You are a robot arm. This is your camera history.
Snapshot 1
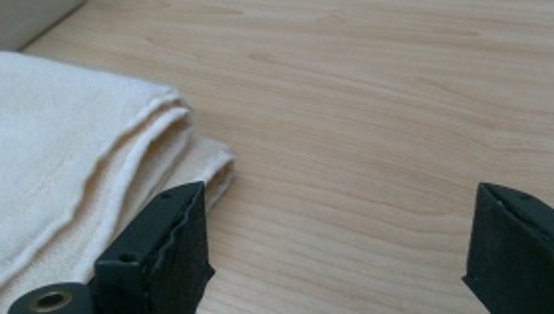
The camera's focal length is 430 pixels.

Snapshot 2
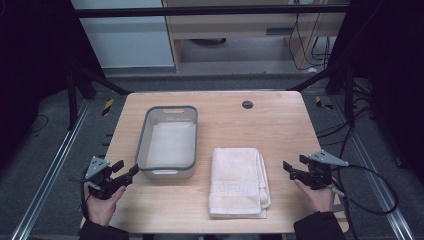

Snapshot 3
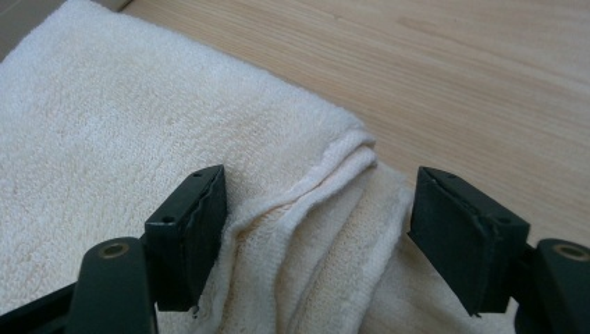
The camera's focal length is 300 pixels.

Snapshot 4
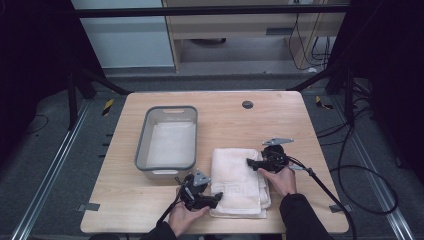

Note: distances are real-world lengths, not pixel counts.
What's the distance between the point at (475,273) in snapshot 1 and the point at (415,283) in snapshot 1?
78 mm
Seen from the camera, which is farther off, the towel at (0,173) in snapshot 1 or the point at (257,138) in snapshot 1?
My answer is the point at (257,138) in snapshot 1.
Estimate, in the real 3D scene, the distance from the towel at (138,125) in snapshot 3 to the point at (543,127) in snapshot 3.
Close to 159 mm.
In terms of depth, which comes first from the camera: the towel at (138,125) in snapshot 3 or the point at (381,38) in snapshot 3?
The towel at (138,125) in snapshot 3 is nearer.
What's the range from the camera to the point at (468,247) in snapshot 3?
I'd say 69 mm.
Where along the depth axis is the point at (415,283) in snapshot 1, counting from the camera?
165 mm.
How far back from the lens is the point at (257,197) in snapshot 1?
About 210 mm.
